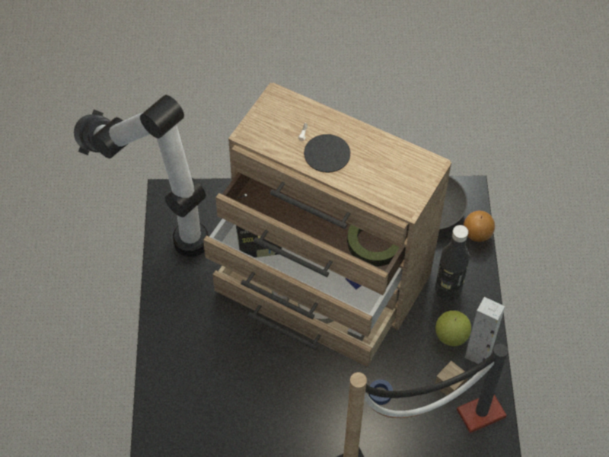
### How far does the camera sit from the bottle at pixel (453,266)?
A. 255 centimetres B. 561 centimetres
A. 255 centimetres

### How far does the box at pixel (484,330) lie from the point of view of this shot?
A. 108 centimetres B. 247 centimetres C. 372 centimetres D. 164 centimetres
B. 247 centimetres

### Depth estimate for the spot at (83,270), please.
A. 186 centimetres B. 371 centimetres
B. 371 centimetres

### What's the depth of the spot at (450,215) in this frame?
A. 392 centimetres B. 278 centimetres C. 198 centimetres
B. 278 centimetres

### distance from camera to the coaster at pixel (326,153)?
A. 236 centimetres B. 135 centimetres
A. 236 centimetres

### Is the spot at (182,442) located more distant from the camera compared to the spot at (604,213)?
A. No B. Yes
A. No

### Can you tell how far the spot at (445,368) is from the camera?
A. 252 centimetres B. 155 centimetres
A. 252 centimetres

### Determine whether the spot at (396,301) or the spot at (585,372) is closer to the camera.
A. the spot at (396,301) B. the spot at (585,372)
A. the spot at (396,301)

